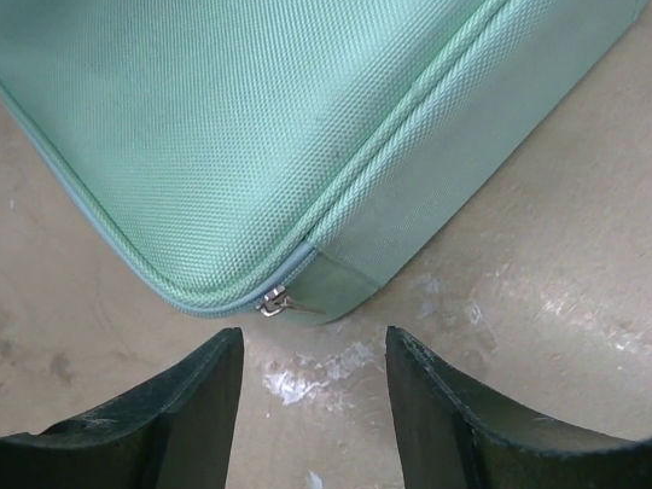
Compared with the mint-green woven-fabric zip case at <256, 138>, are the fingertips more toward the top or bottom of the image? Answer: The fingertips are nearer the bottom of the image than the mint-green woven-fabric zip case at <256, 138>.
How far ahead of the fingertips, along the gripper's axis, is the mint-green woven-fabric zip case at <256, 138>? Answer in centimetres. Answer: Estimated 5.2 cm.
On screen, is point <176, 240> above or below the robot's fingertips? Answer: Point <176, 240> appears above the robot's fingertips in the camera image.
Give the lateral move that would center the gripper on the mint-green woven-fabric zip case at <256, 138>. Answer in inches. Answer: Probably 0.7 in left.
